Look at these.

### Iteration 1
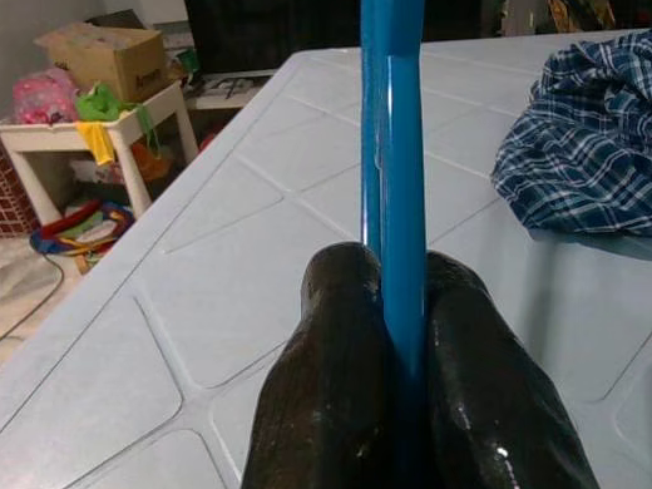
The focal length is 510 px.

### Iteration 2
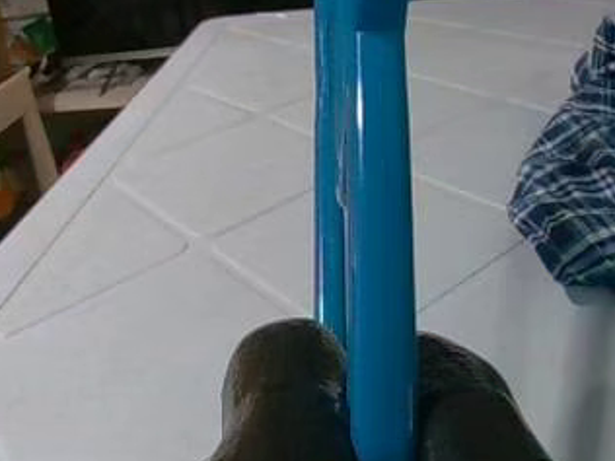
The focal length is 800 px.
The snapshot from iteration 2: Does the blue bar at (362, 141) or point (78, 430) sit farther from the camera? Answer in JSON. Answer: {"estimate": "point (78, 430)"}
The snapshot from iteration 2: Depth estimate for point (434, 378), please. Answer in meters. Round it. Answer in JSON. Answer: {"estimate_m": 0.07}
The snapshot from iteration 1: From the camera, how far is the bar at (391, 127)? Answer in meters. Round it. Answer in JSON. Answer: {"estimate_m": 0.08}
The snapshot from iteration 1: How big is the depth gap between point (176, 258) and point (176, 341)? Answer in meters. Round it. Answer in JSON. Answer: {"estimate_m": 0.06}
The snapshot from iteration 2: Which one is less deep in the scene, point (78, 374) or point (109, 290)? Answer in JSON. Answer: {"estimate": "point (78, 374)"}
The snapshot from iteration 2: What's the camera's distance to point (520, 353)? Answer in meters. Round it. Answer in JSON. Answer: {"estimate_m": 0.25}
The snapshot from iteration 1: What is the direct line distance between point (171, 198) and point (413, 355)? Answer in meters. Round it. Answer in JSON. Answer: {"estimate_m": 0.32}
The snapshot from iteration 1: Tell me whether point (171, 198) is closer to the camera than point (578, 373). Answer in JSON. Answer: {"estimate": false}
